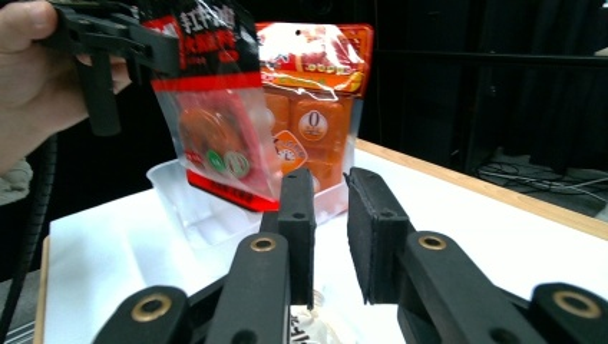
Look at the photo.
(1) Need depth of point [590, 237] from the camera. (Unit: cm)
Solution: 33.9 centimetres
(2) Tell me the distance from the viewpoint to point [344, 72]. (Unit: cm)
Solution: 38.3 centimetres
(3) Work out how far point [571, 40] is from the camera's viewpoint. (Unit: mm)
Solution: 1513 millimetres
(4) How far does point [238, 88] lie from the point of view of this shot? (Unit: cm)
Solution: 17.9 centimetres
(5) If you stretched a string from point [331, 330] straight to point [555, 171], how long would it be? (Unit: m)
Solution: 2.145 metres
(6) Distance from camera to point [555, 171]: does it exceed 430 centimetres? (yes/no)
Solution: No
